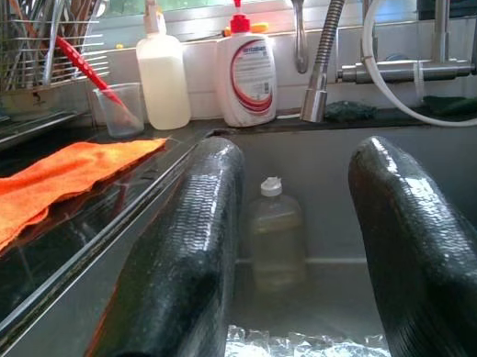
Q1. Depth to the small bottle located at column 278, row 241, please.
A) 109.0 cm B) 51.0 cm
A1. B)

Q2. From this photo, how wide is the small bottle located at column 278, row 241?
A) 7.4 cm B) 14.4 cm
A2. A)

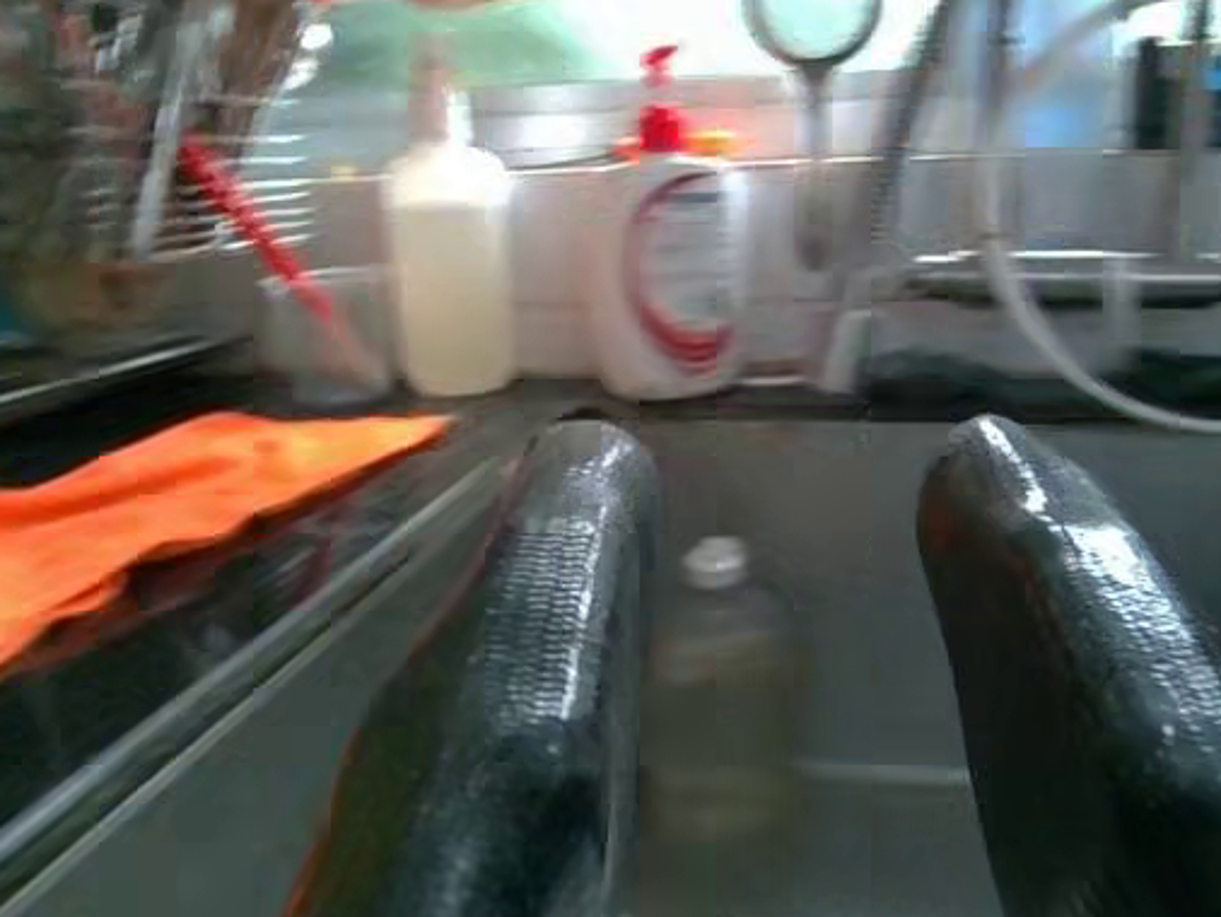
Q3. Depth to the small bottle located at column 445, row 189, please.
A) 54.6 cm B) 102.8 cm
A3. A)

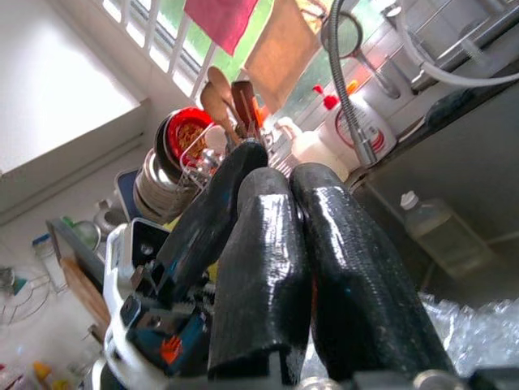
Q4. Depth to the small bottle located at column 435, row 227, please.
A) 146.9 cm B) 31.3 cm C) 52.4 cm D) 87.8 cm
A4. C)

